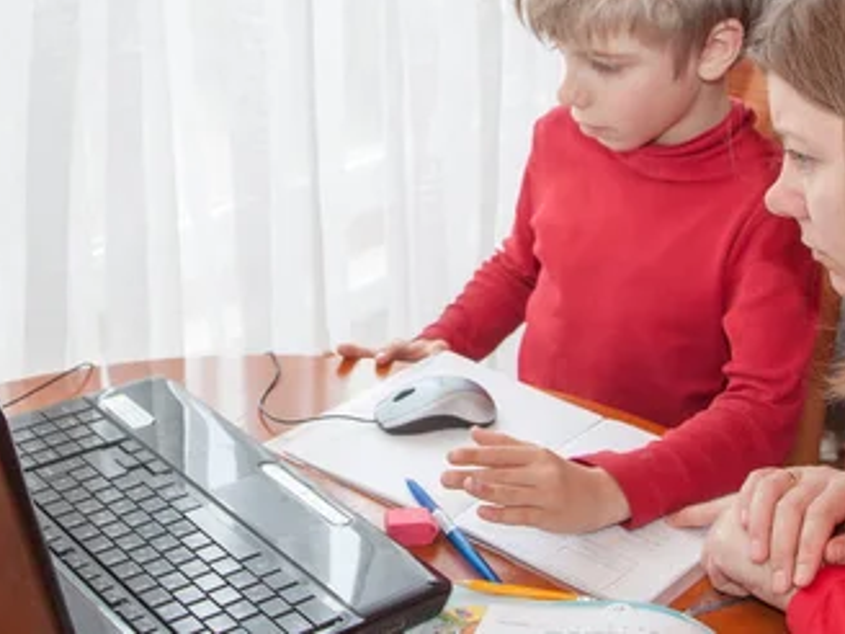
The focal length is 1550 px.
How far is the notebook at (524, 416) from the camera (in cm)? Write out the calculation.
Opposite edges: (330, 407), (699, 574)
Actual size across the view ≈ 31.6 cm
Size in pixels = √((699 − 330)² + (574 − 407)²) = 405 px
Depth = focal length × actual size / size in pixels = 1550 × 31.6 / 405 = 120.9 cm
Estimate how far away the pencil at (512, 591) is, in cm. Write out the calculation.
Opposite edges: (459, 584), (579, 598)
Actual size across the view ≈ 8.1 cm
Size in pixels = √((579 − 459)² + (598 − 584)²) = 121 px
Depth = focal length × actual size / size in pixels = 1550 × 8.1 / 121 = 103.8 cm
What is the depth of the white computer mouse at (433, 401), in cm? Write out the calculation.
Opposite edges: (372, 411), (493, 399)
Actual size across the view ≈ 10.0 cm
Size in pixels = √((493 − 372)² + (411 − 399)²) = 122 px
Depth = focal length × actual size / size in pixels = 1550 × 10.0 / 122 = 127.0 cm
